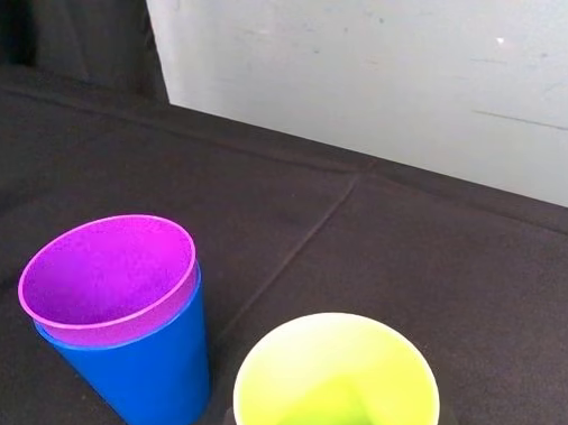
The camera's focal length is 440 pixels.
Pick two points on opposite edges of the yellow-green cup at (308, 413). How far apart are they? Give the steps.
True span ≈ 6.6 cm
Edge pixels: (236, 421), (438, 401)
Apparent span = √((438 − 236)² + (421 − 401)²) = 203 px
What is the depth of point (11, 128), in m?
0.469
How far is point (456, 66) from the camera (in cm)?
57.4
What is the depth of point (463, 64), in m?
0.567
